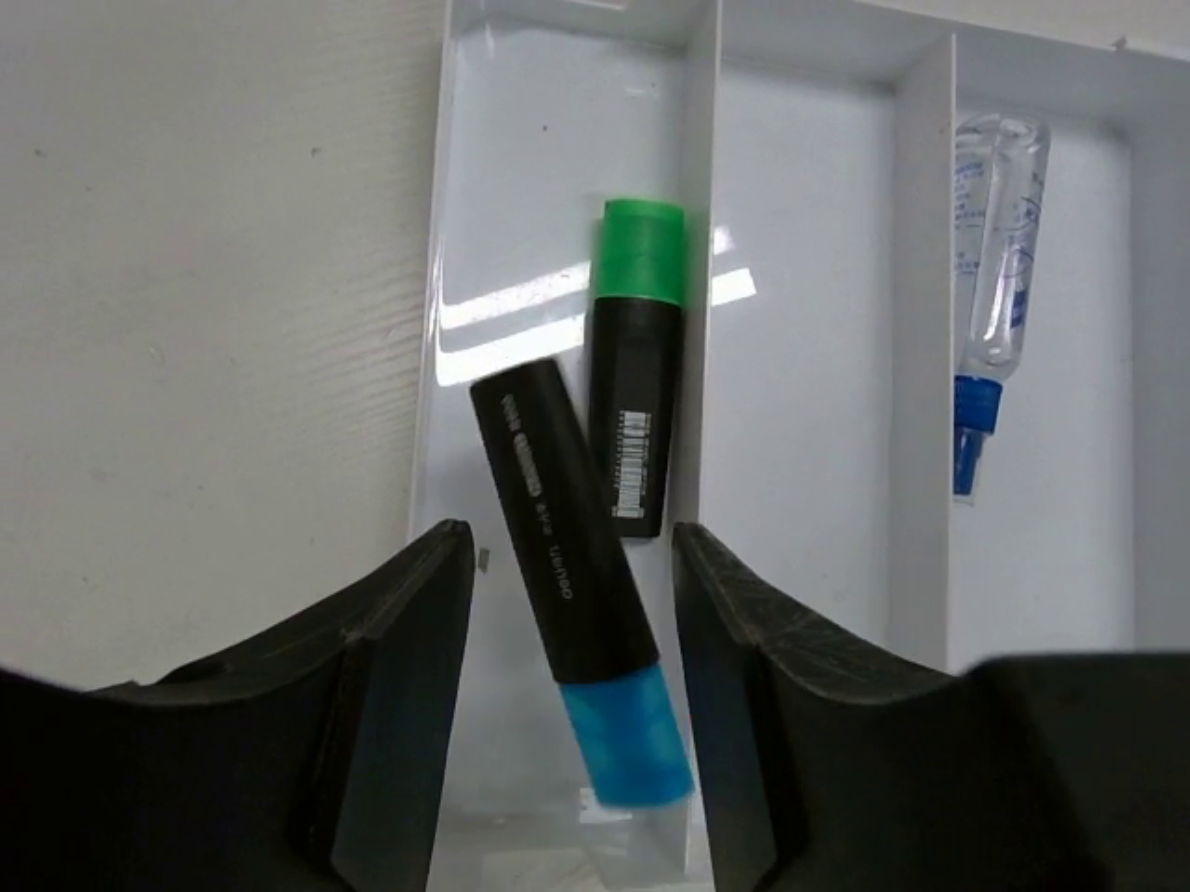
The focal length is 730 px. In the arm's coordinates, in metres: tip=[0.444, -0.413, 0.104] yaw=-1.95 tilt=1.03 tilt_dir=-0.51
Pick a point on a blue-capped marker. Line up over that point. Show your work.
Blue-capped marker: at (592, 623)
Going straight down, the gripper lands at: (566, 536)
Error right in the image ≈ 0.006 m
Error up in the image ≈ -0.019 m
Image right, in the arm's axes = (cos(yaw), sin(yaw)) = (cos(-1.95), sin(-1.95)) = (-0.370, -0.929)
Image up, in the arm's axes = (-sin(yaw), cos(yaw)) = (0.929, -0.370)
Move = error right × image right + error up × image up = 0.006 × (-0.370, -0.929) + (-0.019) × (0.929, -0.370) = (-0.020, 0.001) m
New position = tip + move = (0.444, -0.413) + (-0.020, 0.001) = (0.424, -0.412) m
Length of the move = √((-0.020)² + 0.001²) = 0.02002 m
Already lined up (within 0.02 m)? 0.02002 ≥ 0.02, so no
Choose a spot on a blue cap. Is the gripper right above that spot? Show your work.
Blue cap: at (621, 716)
Going straight down, the gripper lands at: (566, 536)
Error right in the image ≈ 0.013 m
Error up in the image ≈ -0.039 m
Image right, in the arm's axes = (cos(yaw), sin(yaw)) = (cos(-1.95), sin(-1.95)) = (-0.370, -0.929)
Image up, in the arm's axes = (-sin(yaw), cos(yaw)) = (0.929, -0.370)
Move = error right × image right + error up × image up = 0.013 × (-0.370, -0.929) + (-0.039) × (0.929, -0.370) = (-0.041, 0.002) m
New position = tip + move = (0.444, -0.413) + (-0.041, 0.002) = (0.403, -0.411) m
Length of the move = √((-0.041)² + 0.002²) = 0.041 m
Lined up (within 0.02 m)? 0.041 ≥ 0.02, so no
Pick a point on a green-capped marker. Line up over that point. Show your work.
Green-capped marker: at (638, 287)
Going straight down, the gripper lands at: (566, 536)
Error right in the image ≈ 0.030 m
Error up in the image ≈ 0.076 m
Image right, in the arm's axes = (cos(yaw), sin(yaw)) = (cos(-1.95), sin(-1.95)) = (-0.370, -0.929)
Image up, in the arm's axes = (-sin(yaw), cos(yaw)) = (0.929, -0.370)
Move = error right × image right + error up × image up = 0.030 × (-0.370, -0.929) + 0.076 × (0.929, -0.370) = (0.060, -0.056) m
New position = tip + move = (0.444, -0.413) + (0.060, -0.056) = (0.504, -0.469) m
Length of the move = √(0.060² + (-0.056)²) = 0.082 m
Already lined up (within 0.02 m)? 0.082 ≥ 0.02, so no
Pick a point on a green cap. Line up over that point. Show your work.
Green cap: at (642, 242)
Going straight down, the gripper lands at: (566, 536)
Error right in the image ≈ 0.031 m
Error up in the image ≈ 0.089 m
Image right, in the arm's axes = (cos(yaw), sin(yaw)) = (cos(-1.95), sin(-1.95)) = (-0.370, -0.929)
Image up, in the arm's axes = (-sin(yaw), cos(yaw)) = (0.929, -0.370)
Move = error right × image right + error up × image up = 0.031 × (-0.370, -0.929) + 0.089 × (0.929, -0.370) = (0.071, -0.062) m
New position = tip + move = (0.444, -0.413) + (0.071, -0.062) = (0.515, -0.475) m
Length of the move = √(0.071² + (-0.062)²) = 0.094 m
Already lined up (within 0.02 m)? 0.094 ≥ 0.02, so no
